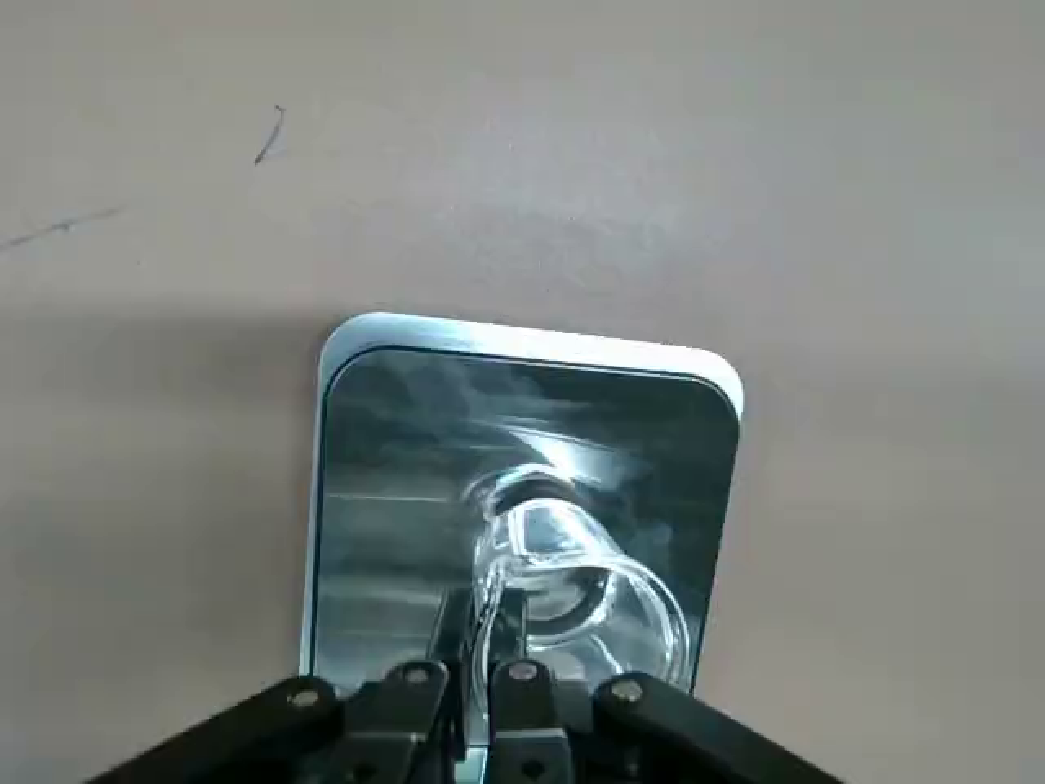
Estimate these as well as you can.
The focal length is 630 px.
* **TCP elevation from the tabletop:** 8 cm
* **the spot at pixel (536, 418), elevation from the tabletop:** 3 cm
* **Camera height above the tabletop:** 23 cm
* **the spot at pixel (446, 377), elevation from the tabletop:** 3 cm
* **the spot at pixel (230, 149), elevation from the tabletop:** 0 cm
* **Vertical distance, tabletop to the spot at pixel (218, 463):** 0 cm
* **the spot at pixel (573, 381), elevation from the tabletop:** 3 cm
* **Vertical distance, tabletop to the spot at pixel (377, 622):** 2 cm
